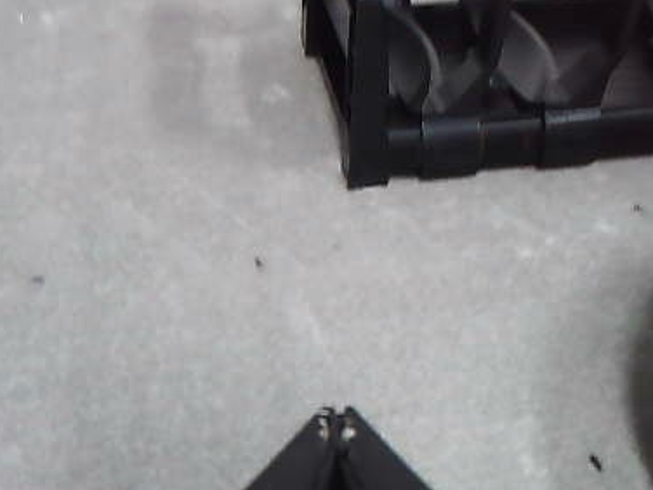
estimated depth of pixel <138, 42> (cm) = 38.8
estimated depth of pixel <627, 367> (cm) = 24.2
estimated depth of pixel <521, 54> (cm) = 34.2
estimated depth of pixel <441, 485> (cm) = 20.9
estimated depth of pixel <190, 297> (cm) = 25.9
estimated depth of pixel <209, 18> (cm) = 40.9
